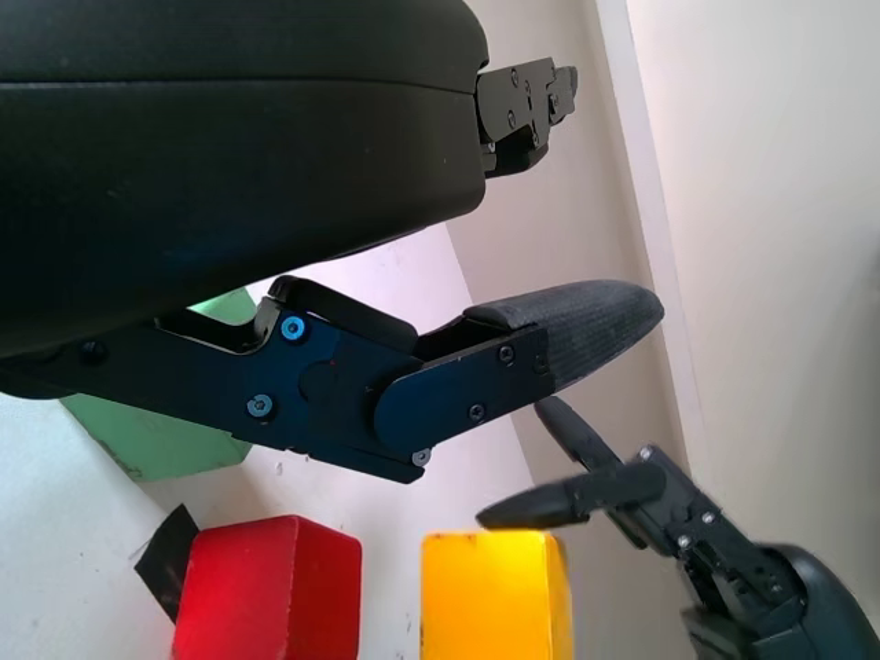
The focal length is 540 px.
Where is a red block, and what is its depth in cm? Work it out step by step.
Position in the image: (272, 585)
Edge pixels: (184, 587), (359, 587)
Size in pixels = 359 - 184 = 175 px
Physical size ~ 6.4 cm
Distance from the camera = focal length * physical size / size in pixels = 540 * 6.4 / 175 = 19.7 cm
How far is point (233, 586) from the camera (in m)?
0.18
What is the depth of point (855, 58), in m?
0.61
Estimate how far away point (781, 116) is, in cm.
64.7
